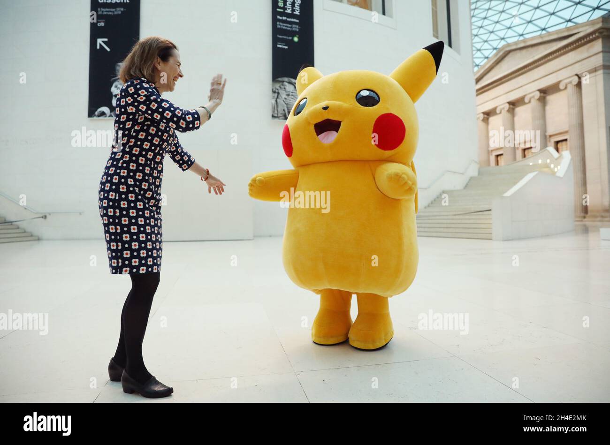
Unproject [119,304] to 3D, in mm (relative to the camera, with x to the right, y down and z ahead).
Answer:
(-1656, 735, 3205)

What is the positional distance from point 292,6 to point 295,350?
43.0 ft

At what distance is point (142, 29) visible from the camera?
1161cm

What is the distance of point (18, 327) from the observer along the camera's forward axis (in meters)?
2.52

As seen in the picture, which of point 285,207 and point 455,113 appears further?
point 455,113

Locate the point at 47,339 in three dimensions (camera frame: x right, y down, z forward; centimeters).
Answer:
(-165, 75, 229)

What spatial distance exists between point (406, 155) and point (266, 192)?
836 mm

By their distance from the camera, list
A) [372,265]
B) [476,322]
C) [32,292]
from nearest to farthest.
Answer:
[372,265], [476,322], [32,292]

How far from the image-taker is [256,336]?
93.3 inches

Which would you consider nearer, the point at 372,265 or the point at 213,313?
the point at 372,265

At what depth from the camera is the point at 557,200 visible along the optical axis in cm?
1140

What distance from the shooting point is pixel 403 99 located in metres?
2.00

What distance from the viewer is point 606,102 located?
18328 millimetres

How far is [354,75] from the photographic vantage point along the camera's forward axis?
6.60 ft

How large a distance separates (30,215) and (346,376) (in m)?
13.1

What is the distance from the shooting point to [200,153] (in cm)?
1038

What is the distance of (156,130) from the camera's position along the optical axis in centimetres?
155

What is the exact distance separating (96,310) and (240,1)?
40.2ft

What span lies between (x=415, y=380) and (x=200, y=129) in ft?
38.4

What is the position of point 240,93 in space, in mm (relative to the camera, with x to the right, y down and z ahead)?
(-2164, -4360, 12102)

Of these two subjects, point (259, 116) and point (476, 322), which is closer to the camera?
point (476, 322)

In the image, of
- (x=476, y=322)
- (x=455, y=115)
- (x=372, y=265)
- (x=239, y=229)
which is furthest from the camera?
(x=455, y=115)

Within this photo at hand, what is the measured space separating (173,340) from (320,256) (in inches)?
45.8
